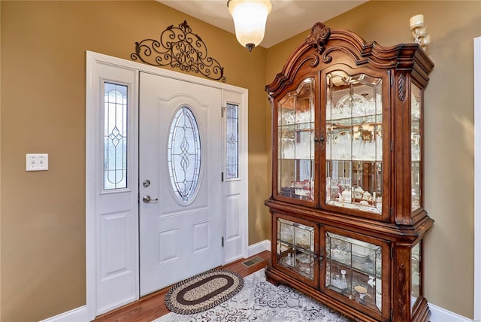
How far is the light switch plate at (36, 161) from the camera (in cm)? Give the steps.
Opposite edges: (25, 162), (48, 162)
Physical size ≈ 16.5 cm
Size in pixels = 48 − 25 = 23 px
Focal length ≈ 230 px
Depth = focal length × physical size / size in pixels = 230 × 16.5 / 23 = 165.0 cm
